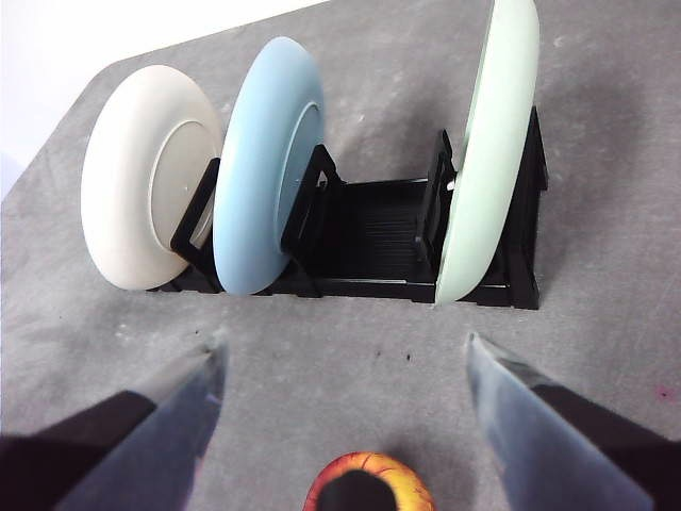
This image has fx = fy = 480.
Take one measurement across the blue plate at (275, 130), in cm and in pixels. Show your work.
True size ~ 18.1 cm
Edges: (231, 293), (299, 46)
Size in the image = sqrt((299 - 231)**2 + (293 - 46)**2) = 256 px
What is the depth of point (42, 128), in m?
0.940
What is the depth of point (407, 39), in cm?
57.4
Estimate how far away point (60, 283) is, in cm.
60.6
